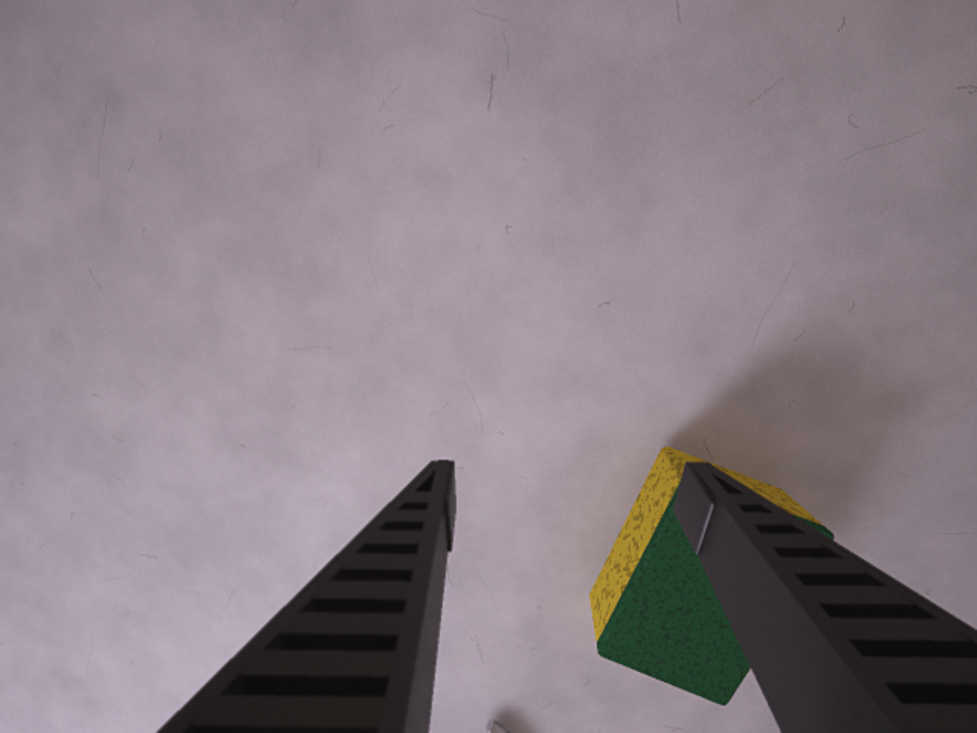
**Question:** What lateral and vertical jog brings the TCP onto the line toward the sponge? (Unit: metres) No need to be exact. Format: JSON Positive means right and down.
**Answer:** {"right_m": 0.06, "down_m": 0.09}

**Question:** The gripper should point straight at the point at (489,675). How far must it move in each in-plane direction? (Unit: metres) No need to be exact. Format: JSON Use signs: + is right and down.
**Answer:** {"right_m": -0.02, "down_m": 0.20}

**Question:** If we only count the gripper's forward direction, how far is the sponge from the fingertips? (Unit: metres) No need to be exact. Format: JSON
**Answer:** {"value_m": 0.03}

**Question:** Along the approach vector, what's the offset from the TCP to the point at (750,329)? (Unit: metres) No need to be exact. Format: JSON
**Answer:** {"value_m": 0.09}

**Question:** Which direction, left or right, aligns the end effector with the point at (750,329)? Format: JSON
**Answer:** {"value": "right"}

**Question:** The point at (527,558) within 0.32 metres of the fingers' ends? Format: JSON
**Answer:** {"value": true}

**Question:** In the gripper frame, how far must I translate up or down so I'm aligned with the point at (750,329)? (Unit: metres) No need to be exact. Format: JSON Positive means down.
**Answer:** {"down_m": -0.01}

